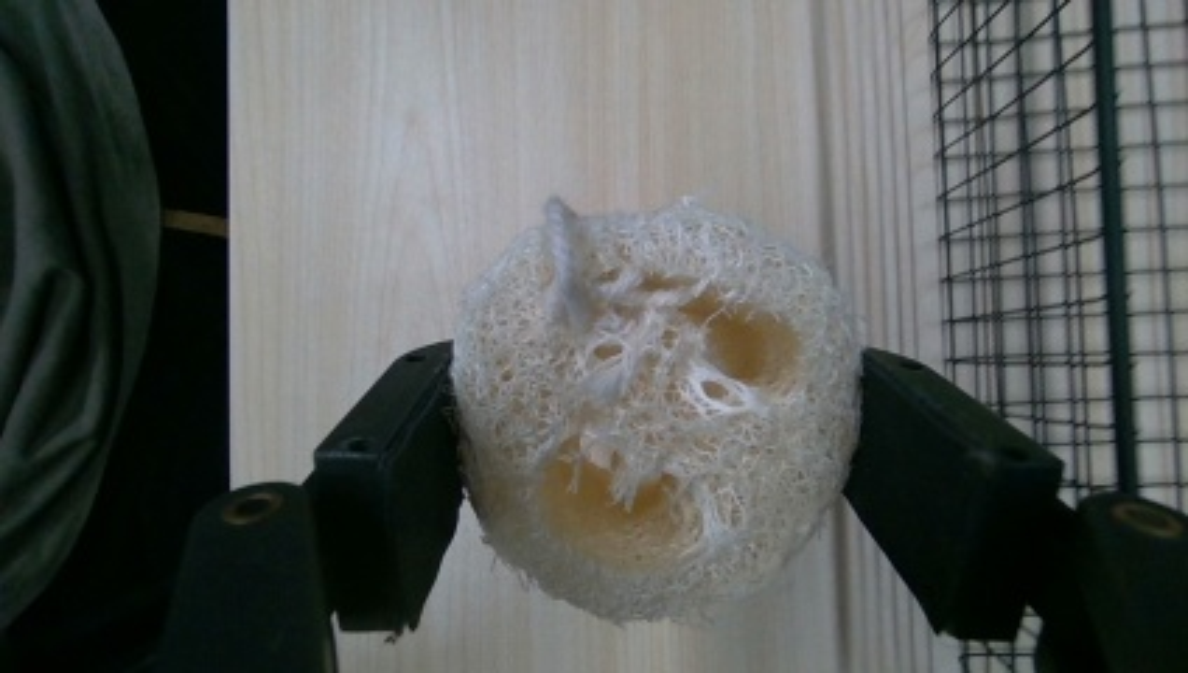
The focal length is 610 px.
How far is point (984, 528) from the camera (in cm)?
6.7
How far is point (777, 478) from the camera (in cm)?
8.0
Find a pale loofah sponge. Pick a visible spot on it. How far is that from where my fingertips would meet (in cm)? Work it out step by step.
Where the fingertips would meet: at (641, 371), depth ≈ 11.2 cm
Pale loofah sponge: at (640, 424), depth ≈ 8.0 cm
Ahead = object depth - fingertip depth = 8.0 - 11.2 = -3.2 cm
Right of the fingertips ≈ -0.3 cm
Down from the fingertips ≈ 0.5 cm
Straight-line distance = √(ahead² + right² + down²) = √((-3.2)² + (-0.3)² + 0.5²) = 3.3 cm
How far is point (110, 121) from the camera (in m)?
0.313
